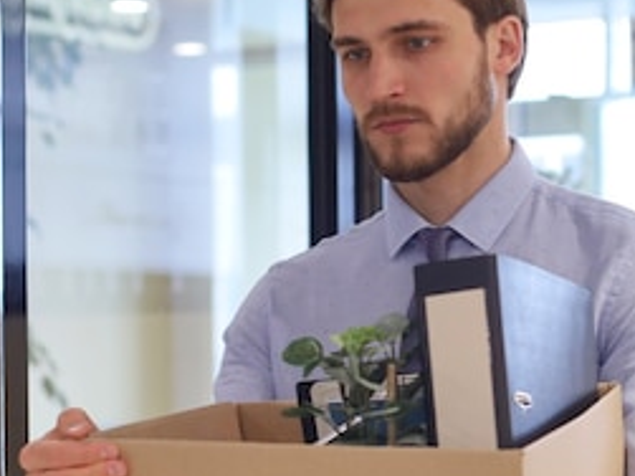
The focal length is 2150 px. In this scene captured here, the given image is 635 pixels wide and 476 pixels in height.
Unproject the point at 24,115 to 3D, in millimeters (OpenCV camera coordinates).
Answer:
(-395, -165, 2937)

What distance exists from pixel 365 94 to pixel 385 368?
334mm

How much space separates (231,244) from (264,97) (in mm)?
253

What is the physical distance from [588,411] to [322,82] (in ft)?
6.97

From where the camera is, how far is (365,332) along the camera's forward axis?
1.45m

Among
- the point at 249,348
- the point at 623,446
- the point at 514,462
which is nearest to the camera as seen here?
the point at 514,462

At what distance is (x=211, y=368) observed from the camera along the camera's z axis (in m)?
3.32

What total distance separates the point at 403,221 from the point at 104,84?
135 centimetres

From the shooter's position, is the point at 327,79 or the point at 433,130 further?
the point at 327,79

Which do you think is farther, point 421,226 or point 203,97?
point 203,97

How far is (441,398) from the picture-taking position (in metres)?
1.35

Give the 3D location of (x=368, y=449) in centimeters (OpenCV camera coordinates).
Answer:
(3, 13, 132)

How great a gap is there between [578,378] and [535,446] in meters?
0.23

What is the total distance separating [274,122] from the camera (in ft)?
11.4

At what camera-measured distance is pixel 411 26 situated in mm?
1717

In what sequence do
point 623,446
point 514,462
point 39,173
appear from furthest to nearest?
1. point 39,173
2. point 623,446
3. point 514,462

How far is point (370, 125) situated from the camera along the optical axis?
67.8 inches

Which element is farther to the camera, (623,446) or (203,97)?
(203,97)

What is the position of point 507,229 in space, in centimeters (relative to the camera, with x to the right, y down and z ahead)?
(16, -1, 185)

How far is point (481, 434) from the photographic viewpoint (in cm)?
133

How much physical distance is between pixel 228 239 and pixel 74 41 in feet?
1.48

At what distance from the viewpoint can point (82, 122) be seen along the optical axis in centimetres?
311

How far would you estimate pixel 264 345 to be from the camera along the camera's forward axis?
6.36ft
